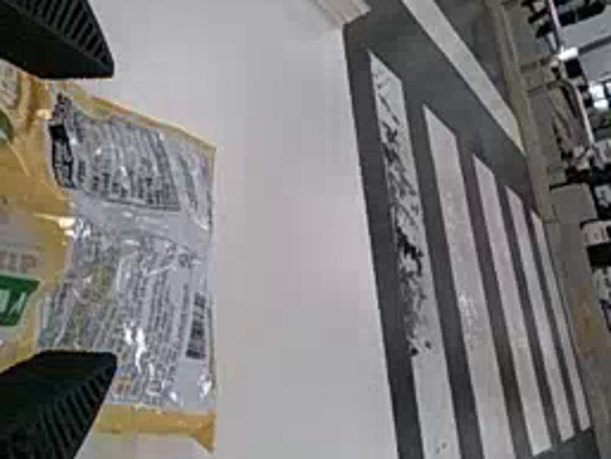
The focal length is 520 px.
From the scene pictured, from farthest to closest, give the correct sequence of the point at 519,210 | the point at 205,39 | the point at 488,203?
the point at 519,210 → the point at 488,203 → the point at 205,39

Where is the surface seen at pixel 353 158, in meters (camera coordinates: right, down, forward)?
(0.054, -0.082, 0.591)

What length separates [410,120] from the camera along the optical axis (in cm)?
308.9

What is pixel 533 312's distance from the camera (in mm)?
4496

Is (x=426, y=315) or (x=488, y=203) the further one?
(x=488, y=203)

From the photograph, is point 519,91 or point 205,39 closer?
point 205,39

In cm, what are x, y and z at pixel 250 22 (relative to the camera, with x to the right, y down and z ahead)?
(-5.3, -20.0, 49.2)

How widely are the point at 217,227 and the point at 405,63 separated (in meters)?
3.208

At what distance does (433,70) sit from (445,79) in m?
0.284

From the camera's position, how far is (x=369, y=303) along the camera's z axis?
0.535m

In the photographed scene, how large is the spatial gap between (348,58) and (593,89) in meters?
12.170

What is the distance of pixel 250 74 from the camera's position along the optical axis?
469mm

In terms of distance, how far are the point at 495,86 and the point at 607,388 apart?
376.2 cm

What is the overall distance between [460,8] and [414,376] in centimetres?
431.1

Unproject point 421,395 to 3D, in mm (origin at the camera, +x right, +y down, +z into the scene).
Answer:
(517, 739, 2322)

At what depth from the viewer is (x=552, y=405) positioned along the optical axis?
4243 mm

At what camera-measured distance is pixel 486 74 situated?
5446 mm

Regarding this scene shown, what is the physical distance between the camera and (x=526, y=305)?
434.5cm

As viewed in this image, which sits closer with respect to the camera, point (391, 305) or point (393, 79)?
point (391, 305)

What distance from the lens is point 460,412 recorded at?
2.634 meters

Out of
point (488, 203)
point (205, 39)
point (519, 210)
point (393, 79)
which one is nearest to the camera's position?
point (205, 39)

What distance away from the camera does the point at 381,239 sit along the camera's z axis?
2377 mm

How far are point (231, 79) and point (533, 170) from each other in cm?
640.0
